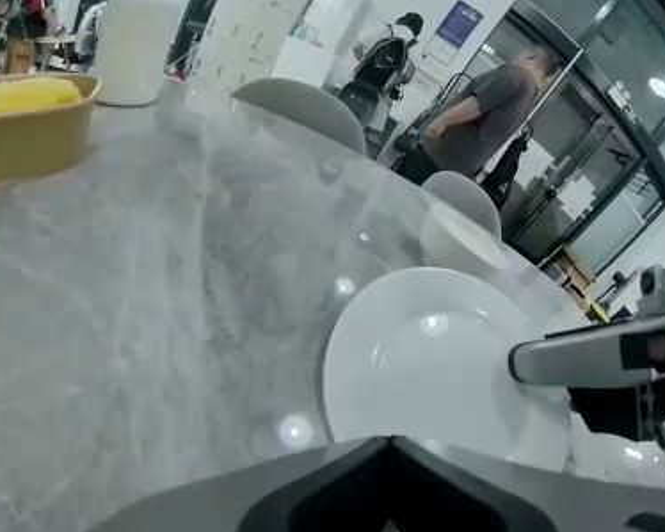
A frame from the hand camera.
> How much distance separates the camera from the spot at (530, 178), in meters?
Its depth is about 2.821 meters.
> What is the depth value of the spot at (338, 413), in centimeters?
The camera is 11.2 centimeters from the spot at (338, 413).
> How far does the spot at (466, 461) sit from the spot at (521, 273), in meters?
Looks like 0.490 meters.
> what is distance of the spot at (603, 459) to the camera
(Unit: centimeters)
It's 13.6 centimeters away.
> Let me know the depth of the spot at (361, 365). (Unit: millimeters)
Looks like 132 millimeters.
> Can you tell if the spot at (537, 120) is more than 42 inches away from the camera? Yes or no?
yes
